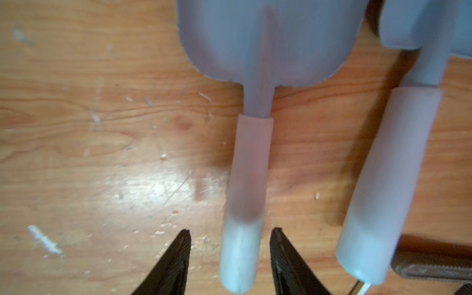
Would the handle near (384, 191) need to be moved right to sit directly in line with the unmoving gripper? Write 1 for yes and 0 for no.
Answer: 0
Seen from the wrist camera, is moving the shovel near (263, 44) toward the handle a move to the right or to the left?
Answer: right
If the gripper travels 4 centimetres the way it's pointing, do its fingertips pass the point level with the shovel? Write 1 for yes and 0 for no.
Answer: 1
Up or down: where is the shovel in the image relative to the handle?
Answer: up
